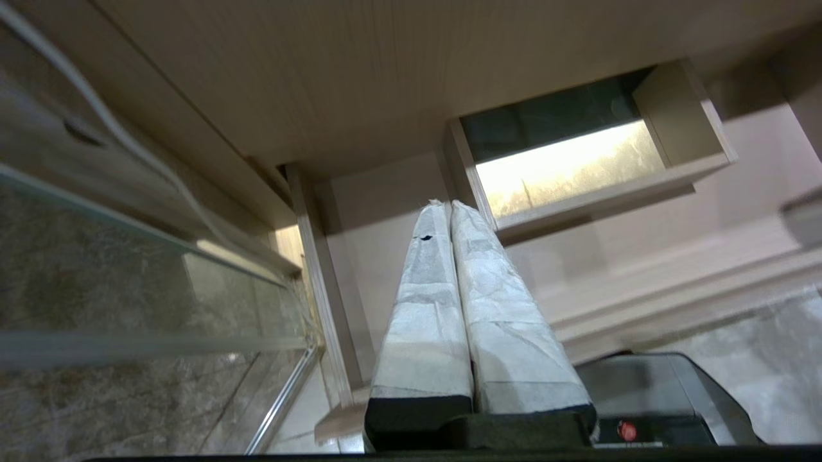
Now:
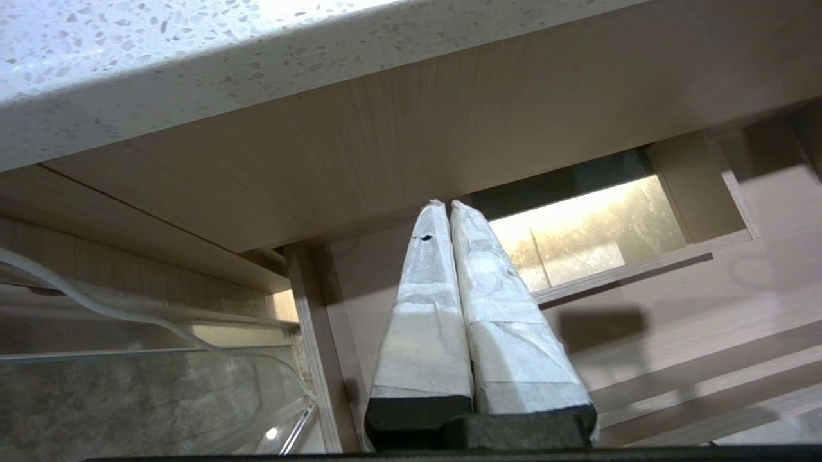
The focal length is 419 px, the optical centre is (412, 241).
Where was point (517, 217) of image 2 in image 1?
[507, 161]
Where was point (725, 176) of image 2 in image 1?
[704, 104]
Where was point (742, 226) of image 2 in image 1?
[720, 150]
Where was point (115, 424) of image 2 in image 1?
[121, 367]
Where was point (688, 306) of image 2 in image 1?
[672, 236]
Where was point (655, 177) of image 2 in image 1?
[641, 122]
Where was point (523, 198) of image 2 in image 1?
[515, 140]
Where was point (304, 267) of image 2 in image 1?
[306, 194]
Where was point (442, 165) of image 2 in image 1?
[434, 54]
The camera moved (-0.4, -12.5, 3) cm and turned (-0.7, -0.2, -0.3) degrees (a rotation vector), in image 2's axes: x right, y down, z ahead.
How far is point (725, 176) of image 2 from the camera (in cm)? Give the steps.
Same point in image 1: (704, 104)
Lens distortion: small
Without the rotation = (704, 104) rotated by (0.7, 0.2, 0.3) degrees = (708, 100)
Parallax in y = 100 − 176 = -76 px
Pixels from centre = 100 − 241 = -141 px
Depth = (focal length × move down − pixels from centre × move ahead) / parallax = (419 × (-12.5) − (-141) × 3) / (-76) = (-5237.5 − (-423)) / (-76) = -4814.5 / (-76) = 63.3 cm
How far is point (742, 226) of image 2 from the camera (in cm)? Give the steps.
Same point in image 1: (720, 150)
Lens distortion: small
Without the rotation = (720, 150) rotated by (0.7, 0.2, 0.3) degrees = (724, 146)
Parallax in y = 146 − 226 = -80 px
Pixels from centre = 146 − 241 = -95 px
Depth = (focal length × move down − pixels from centre × move ahead) / parallax = (419 × (-12.5) − (-95) × 3) / (-80) = (-5237.5 − (-285)) / (-80) = -4952.5 / (-80) = 61.9 cm
